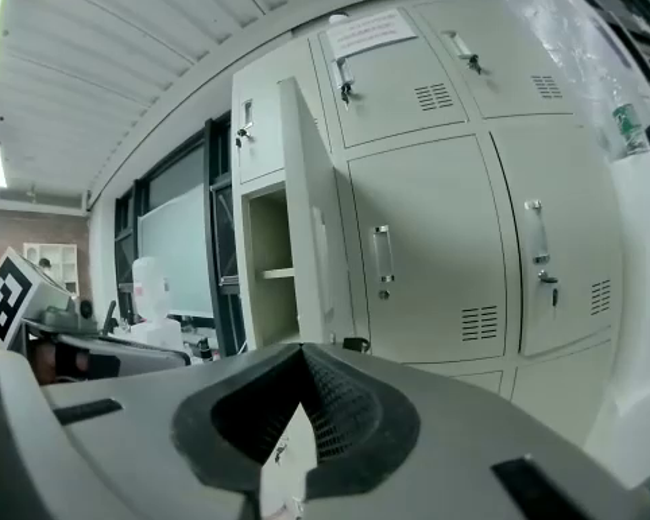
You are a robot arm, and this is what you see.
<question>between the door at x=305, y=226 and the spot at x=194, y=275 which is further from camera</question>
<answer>the spot at x=194, y=275</answer>
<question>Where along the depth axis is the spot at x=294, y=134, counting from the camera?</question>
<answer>16.7 centimetres</answer>
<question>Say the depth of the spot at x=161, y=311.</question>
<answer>117.0 centimetres</answer>
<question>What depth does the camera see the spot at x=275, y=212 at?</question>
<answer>66.1 centimetres</answer>
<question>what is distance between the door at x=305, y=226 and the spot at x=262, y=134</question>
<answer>45.6 centimetres</answer>
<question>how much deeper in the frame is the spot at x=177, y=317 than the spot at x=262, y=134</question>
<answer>168.2 centimetres</answer>
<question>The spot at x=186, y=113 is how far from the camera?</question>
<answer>134.1 centimetres</answer>
